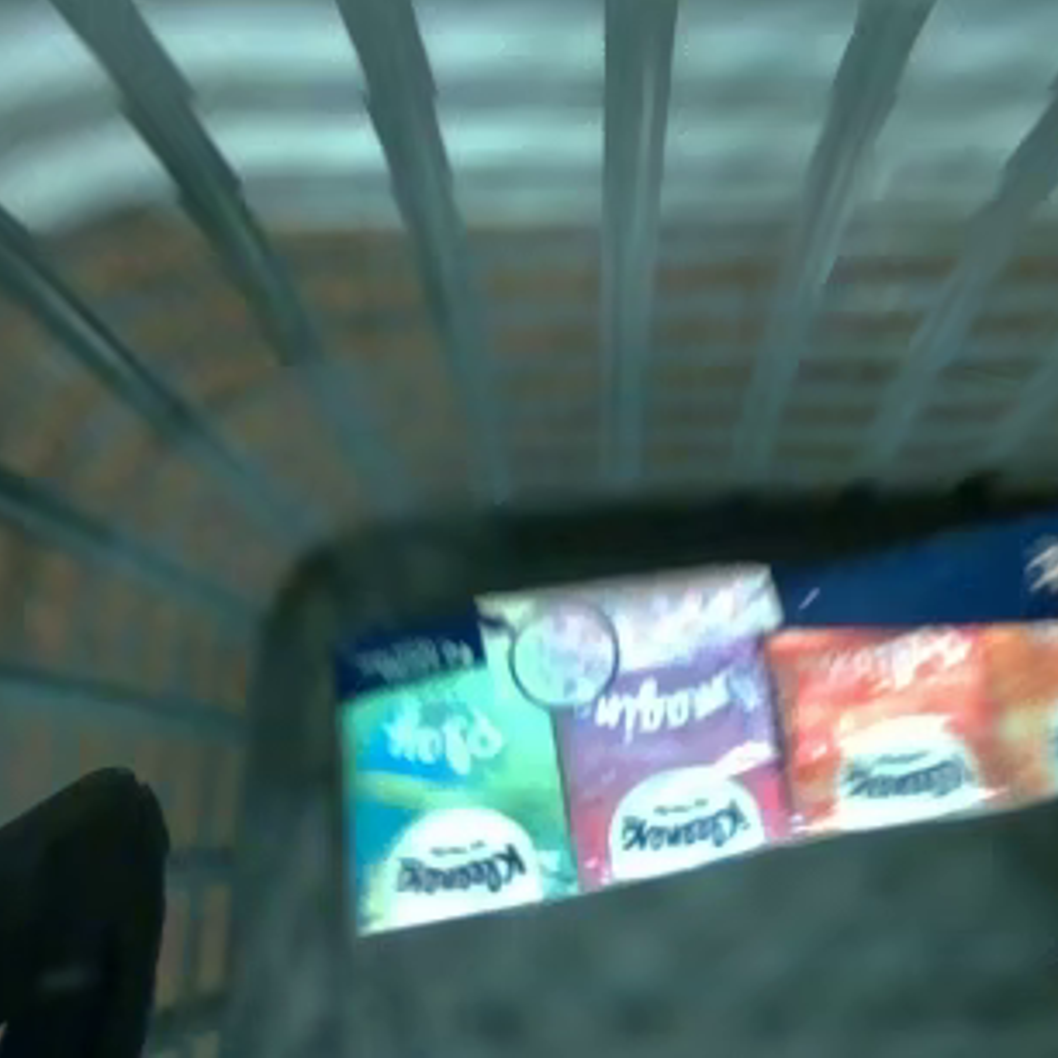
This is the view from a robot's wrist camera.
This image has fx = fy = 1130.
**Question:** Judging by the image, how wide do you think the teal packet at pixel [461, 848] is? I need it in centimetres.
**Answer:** 5.1 centimeters.

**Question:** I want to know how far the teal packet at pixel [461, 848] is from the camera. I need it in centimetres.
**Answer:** 26.7 centimeters.

